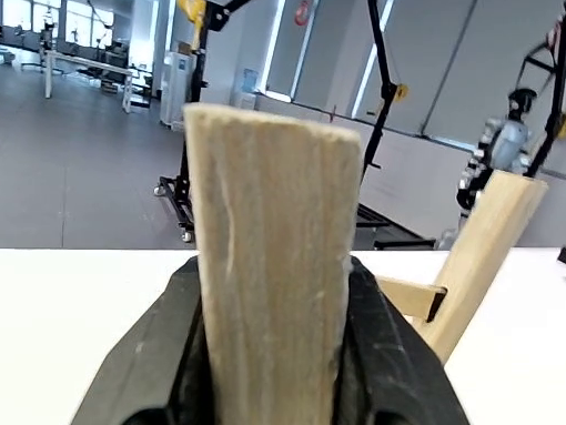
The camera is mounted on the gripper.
1. What's the depth of the point at (353, 141) in this frame (cm)?
about 5.7 cm
2. What's the depth of the point at (258, 357) in this frame (cm)?
about 6.1 cm
3. What's the depth of the point at (16, 312) in this frame (cm)?
about 30.3 cm
4. What's the depth of the point at (274, 135) in this frame (cm)?
about 5.4 cm
5. What's the depth of the point at (369, 294) in this frame (cm)?
about 6.9 cm
6. What's the depth of the point at (354, 291) in this frame (cm)?
about 7.0 cm
7. Along the viewing direction, how far away is the point at (13, 331) (cm)?
about 28.4 cm
